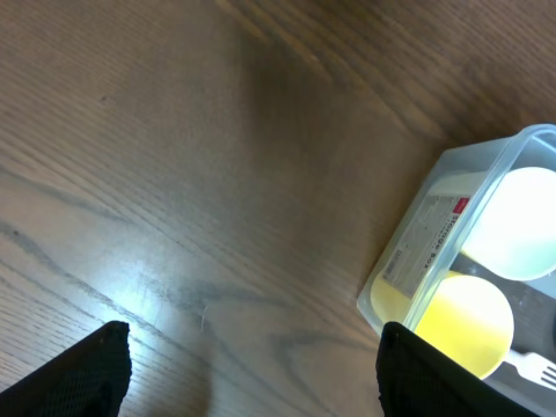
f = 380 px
Check whether the container near 419,256 lies right of the TCP. Write 1 for yes and 0 for no.
1

what's the side-to-side gap from the fingers to the white cup near 525,233
[mm] Tell me briefly.
It comes to 183 millimetres to the right.

Measured only along the gripper's pointing direction, how far away from the fingertips is the container near 419,256 in mm? Tell me briefly.
About 151 millimetres, forward only.

